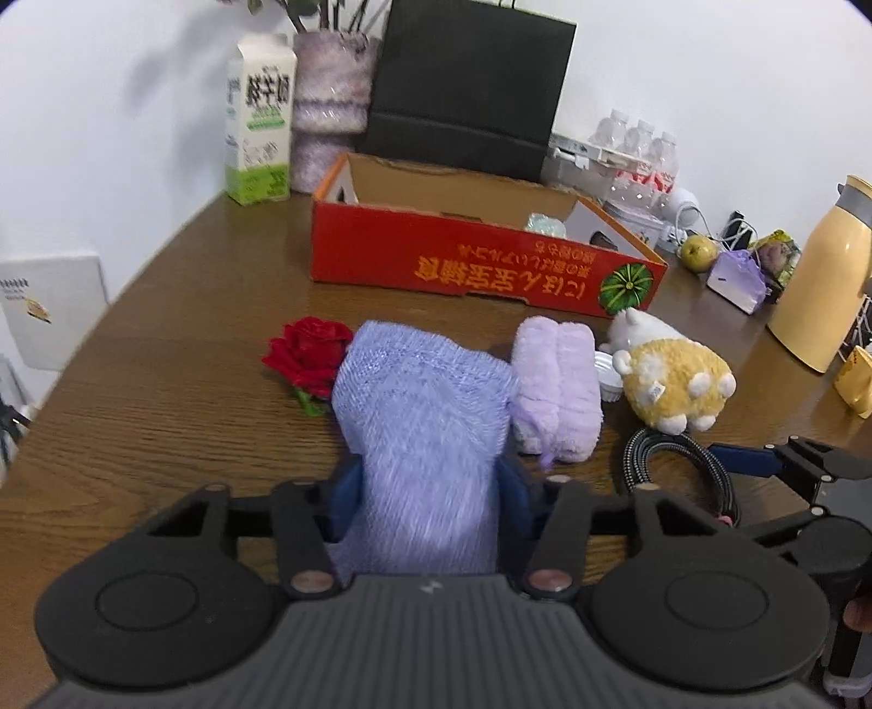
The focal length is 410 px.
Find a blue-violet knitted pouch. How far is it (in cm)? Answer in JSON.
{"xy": [425, 414], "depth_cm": 15.6}
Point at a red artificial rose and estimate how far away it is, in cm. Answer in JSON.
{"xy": [307, 349], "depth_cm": 20.8}
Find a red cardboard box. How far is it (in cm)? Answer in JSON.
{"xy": [479, 262], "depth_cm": 32.6}
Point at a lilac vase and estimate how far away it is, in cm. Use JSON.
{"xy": [333, 104], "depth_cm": 44.1}
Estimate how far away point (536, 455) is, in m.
0.21
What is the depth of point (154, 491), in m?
0.15
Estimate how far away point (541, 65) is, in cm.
43.3
